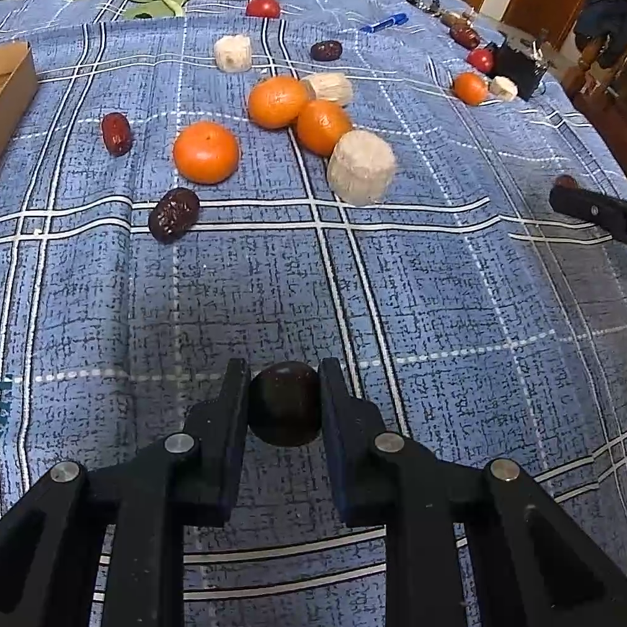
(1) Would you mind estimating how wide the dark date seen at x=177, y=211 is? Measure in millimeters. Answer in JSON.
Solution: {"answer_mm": 19}
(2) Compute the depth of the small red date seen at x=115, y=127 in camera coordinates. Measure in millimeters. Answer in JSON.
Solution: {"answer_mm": 186}
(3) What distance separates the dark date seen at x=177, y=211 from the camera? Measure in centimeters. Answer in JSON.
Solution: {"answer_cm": 16.3}
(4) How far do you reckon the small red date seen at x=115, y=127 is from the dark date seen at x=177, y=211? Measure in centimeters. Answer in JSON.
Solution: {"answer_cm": 7.4}
